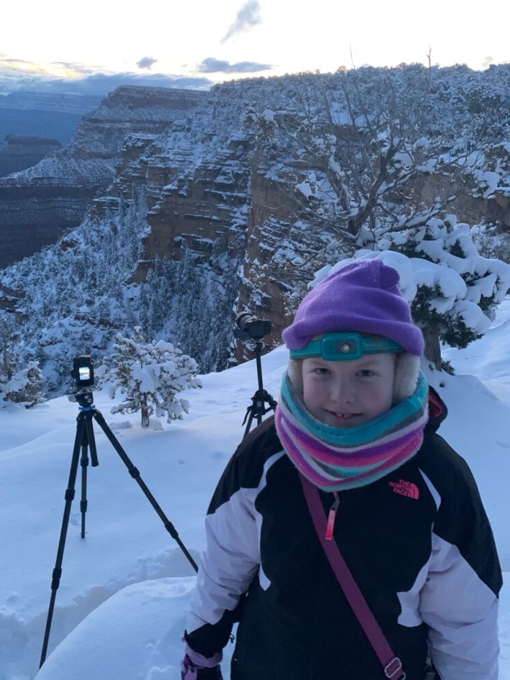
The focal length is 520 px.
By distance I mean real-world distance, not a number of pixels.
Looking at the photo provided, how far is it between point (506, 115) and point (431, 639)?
81.0ft

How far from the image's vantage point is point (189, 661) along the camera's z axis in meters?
1.48

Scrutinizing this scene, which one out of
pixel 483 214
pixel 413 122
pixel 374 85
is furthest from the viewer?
pixel 483 214

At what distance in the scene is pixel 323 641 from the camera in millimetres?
1228

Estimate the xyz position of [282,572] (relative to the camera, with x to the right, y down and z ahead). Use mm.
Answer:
(67, 561, 1247)

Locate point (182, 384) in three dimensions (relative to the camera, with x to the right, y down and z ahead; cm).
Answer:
(-81, 49, 579)

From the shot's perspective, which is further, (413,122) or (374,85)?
(374,85)

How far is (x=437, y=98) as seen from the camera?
27256 mm

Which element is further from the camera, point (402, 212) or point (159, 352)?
point (402, 212)

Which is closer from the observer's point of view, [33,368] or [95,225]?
[33,368]

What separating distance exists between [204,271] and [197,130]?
16.8 metres

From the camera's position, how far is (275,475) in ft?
4.23

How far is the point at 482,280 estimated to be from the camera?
5.96 metres

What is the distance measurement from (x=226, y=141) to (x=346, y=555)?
47.2 meters

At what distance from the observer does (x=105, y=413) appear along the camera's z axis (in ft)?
24.6

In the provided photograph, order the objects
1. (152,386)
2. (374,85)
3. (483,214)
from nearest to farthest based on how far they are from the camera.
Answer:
(152,386) → (374,85) → (483,214)

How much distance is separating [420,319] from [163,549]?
149 inches

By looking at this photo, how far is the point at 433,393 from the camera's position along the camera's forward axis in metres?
1.39

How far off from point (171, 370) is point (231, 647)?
3702mm

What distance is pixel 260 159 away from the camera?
28.1m

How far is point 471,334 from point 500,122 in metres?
18.4

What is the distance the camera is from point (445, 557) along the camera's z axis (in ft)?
3.85

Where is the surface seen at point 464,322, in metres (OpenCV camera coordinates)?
(2.28, -0.19, 5.61)
